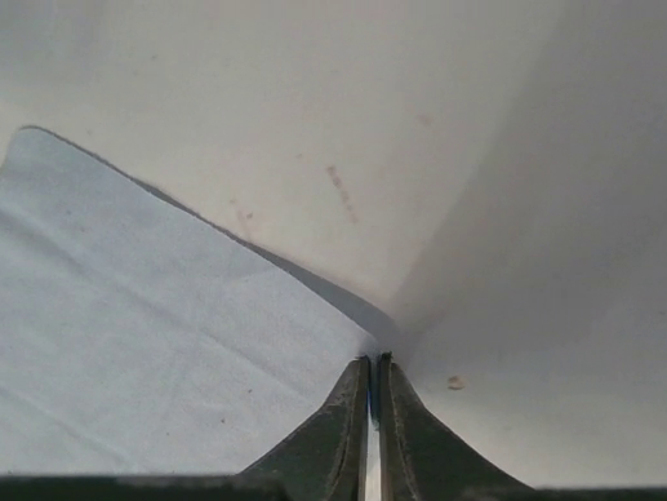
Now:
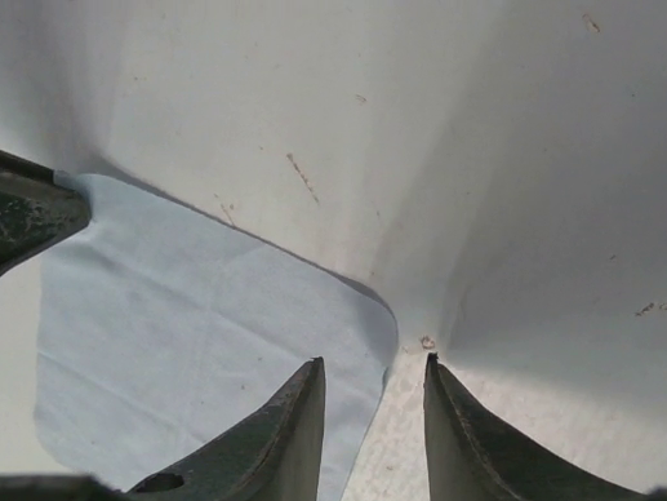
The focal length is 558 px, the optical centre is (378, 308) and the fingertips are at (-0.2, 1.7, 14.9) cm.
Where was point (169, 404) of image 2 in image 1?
[123, 434]
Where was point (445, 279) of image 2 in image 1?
[485, 318]
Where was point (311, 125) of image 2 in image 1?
[362, 139]
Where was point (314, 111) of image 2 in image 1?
[368, 124]
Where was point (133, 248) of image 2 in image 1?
[112, 251]
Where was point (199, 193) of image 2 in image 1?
[212, 196]
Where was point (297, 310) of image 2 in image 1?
[305, 342]
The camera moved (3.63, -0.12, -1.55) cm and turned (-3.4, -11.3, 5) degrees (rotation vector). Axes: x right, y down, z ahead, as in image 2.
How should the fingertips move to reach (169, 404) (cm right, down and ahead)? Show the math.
In image 1: (123, 434)
Lens distortion: small
Corrected for the turn = (123, 434) rotated by (3.4, 11.3, -5) degrees = (258, 408)
Disparity in x = 258 - 169 = 89 px
Pixels from centre = 258 - 378 = -120 px
Depth = (focal length * move right - pixels from centre * move ahead) / disparity = (558 * 3.63 - (-120) * (-1.55)) / 89 = (2025.54 - 186) / 89 = 1839.54 / 89 = 20.7 cm
Right of the camera = (x - centre x) * depth / focal length = (169 - 378) * 20.7 / 558 = -7.8 cm
Down from the camera = (y - centre y) * depth / focal length = (404 - 308) * 20.7 / 558 = 3.6 cm
From the fingertips = (right, down, depth) - fingertips = (-7.8, 3.6, 20.7) - (-0.2, 1.7, 14.9) = (-7.6, 1.9, 5.8) cm
Between the fingers? no
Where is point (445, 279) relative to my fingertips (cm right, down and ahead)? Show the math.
In image 1: (485, 318)
Lens distortion: small
Corrected for the turn = (485, 318) rotated by (3.4, 11.3, -5) degrees = (604, 269)
Disparity in x = 604 - 445 = 159 px
Pixels from centre = 604 - 378 = 226 px
Depth = (focal length * move right - pixels from centre * move ahead) / disparity = (558 * 3.63 - 226 * (-1.55)) / 159 = (2025.54 - (-350.3)) / 159 = 2375.84 / 159 = 14.9 cm
Right of the camera = (x - centre x) * depth / focal length = (445 - 378) * 14.9 / 558 = 1.8 cm
Down from the camera = (y - centre y) * depth / focal length = (279 - 308) * 14.9 / 558 = -0.8 cm
From the fingertips = (right, down, depth) - fingertips = (1.8, -0.8, 14.9) - (-0.2, 1.7, 14.9) = (2.0, -2.5, 0.0) cm
Between the fingers? no
